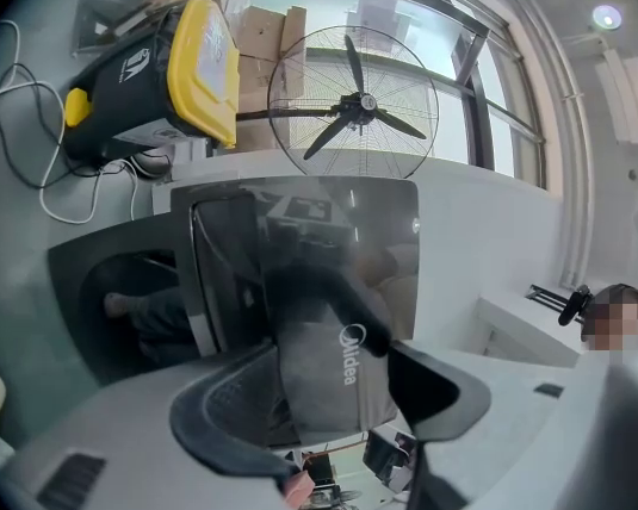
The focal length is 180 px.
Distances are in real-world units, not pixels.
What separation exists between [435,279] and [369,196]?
1.406 metres

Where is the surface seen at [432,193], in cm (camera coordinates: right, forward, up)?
(77.1, 106.5, 43.2)

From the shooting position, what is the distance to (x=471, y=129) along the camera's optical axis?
130.1 centimetres

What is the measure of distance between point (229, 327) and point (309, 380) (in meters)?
0.059

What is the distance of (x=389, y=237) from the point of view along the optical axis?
0.099 meters

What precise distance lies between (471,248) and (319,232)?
1.653 m

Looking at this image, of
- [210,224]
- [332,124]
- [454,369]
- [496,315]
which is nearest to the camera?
[454,369]

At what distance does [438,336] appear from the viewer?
1316mm

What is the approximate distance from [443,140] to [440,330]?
182.3 cm

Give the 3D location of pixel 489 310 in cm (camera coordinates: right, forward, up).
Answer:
(158.0, 121.4, -51.5)

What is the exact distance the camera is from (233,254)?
96mm

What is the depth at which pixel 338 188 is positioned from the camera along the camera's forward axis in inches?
3.75

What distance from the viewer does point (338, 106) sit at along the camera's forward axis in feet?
2.150

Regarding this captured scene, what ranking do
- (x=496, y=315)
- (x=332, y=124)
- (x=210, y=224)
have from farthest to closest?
1. (x=496, y=315)
2. (x=332, y=124)
3. (x=210, y=224)

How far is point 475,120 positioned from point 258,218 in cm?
250.2

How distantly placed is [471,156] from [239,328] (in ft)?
7.657

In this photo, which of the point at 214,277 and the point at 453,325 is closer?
the point at 214,277

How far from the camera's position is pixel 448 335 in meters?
1.333

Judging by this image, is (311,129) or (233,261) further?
(311,129)

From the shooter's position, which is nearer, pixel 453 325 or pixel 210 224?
pixel 210 224

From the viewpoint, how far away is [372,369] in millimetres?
100

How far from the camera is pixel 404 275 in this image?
101mm

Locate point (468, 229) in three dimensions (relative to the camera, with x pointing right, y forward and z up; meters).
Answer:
(1.170, 1.144, 0.213)
